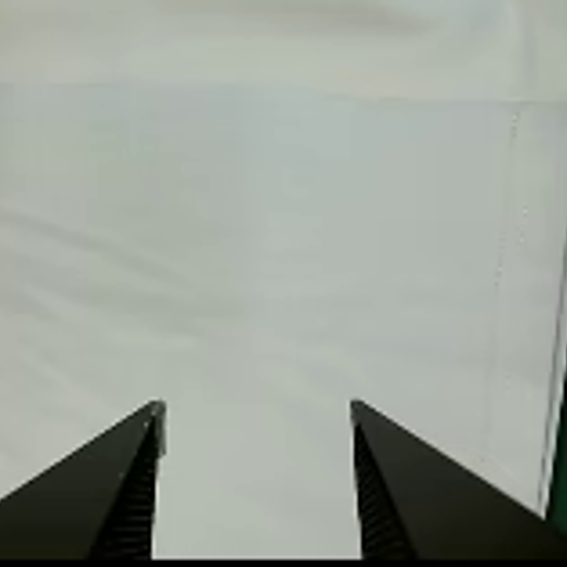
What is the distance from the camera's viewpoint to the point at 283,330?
330mm

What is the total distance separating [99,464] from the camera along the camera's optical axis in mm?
131

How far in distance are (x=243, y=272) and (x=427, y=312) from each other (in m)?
0.07

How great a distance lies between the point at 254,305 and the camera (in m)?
0.33

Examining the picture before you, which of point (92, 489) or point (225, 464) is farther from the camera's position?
point (225, 464)

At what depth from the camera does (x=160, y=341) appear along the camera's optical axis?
0.34 metres

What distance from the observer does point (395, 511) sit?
13.1cm

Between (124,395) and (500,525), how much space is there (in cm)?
26.2

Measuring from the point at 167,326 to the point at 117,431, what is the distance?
196mm

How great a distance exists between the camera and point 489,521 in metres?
0.11

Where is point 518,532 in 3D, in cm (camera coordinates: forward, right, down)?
(11.0, 3.0, 3.3)

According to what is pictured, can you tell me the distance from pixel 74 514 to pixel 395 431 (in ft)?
0.20

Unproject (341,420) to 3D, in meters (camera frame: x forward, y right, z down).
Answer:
(0.335, 0.023, 0.055)

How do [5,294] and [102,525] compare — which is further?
[5,294]

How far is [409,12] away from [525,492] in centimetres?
18.1

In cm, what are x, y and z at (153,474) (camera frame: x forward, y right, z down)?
(15.4, -2.4, 3.6)

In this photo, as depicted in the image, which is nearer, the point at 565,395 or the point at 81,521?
the point at 81,521

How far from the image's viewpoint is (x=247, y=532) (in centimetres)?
36.0

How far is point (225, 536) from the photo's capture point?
363 mm

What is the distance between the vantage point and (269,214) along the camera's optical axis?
0.32 meters

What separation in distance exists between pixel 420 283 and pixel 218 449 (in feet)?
0.37
